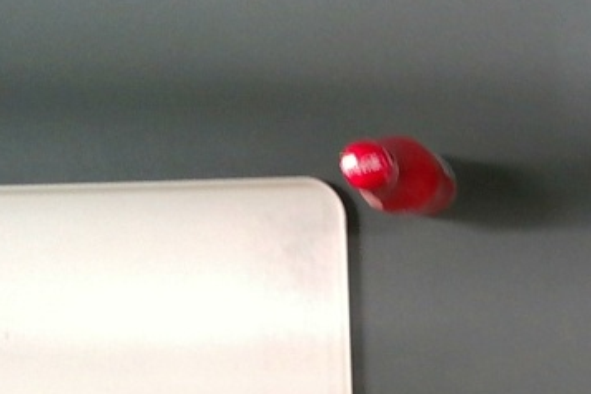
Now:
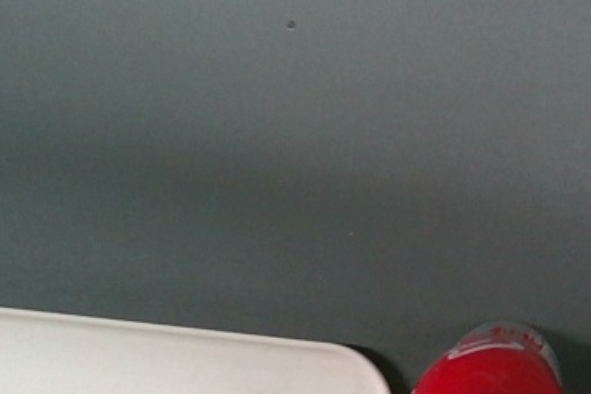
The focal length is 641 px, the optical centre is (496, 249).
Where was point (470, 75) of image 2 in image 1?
[366, 13]
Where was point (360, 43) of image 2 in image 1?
[298, 1]
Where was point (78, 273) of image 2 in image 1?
[147, 161]
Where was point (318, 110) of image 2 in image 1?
[279, 44]
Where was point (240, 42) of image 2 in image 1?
[225, 8]
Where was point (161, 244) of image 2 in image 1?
[195, 136]
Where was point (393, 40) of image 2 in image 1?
out of view
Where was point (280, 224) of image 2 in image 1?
[265, 115]
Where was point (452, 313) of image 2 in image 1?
hidden
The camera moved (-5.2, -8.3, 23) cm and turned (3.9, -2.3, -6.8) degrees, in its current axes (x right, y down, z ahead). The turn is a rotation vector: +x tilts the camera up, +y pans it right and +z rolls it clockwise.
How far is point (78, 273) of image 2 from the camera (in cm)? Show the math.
In image 1: (147, 161)
Lens distortion: small
Corrected for the turn = (147, 161) rotated by (-3.9, 2.3, 6.8) degrees = (192, 168)
Shift in x = 192 − 78 = 114 px
Pixels from centre = 192 − 496 = -304 px
Depth = (focal length × move right − pixels from centre × move ahead) / shift = (641 × (-5.2) − (-304) × 23) / 114 = (-3333.2 − (-6992)) / 114 = 3658.8 / 114 = 32.1 cm
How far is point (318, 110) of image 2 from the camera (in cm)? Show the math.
In image 1: (279, 44)
Lens distortion: small
Corrected for the turn = (279, 44) rotated by (-3.9, 2.3, 6.8) degrees = (334, 71)
Shift in y = 71 − 110 = -39 px
Pixels from centre = 71 − 249 = -178 px
Depth = (focal length × move down − pixels from centre × move ahead) / shift = (641 × (-8.3) − (-178) × 23) / (-39) = (-5320.3 − (-4094)) / (-39) = -1226.3 / (-39) = 31.4 cm
